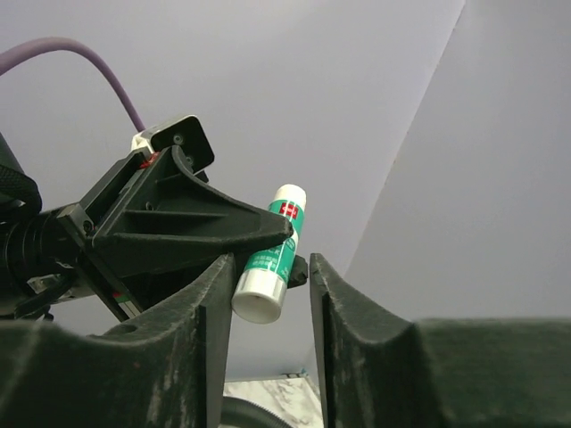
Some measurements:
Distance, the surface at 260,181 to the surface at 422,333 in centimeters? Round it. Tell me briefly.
It comes to 63 centimeters.
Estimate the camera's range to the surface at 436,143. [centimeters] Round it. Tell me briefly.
Looks like 70 centimeters.
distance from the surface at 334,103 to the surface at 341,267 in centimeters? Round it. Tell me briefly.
I'd say 39 centimeters.
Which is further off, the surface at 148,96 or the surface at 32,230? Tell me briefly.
The surface at 148,96 is the farther one.
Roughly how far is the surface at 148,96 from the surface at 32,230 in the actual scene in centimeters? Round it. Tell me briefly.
Close to 38 centimeters.
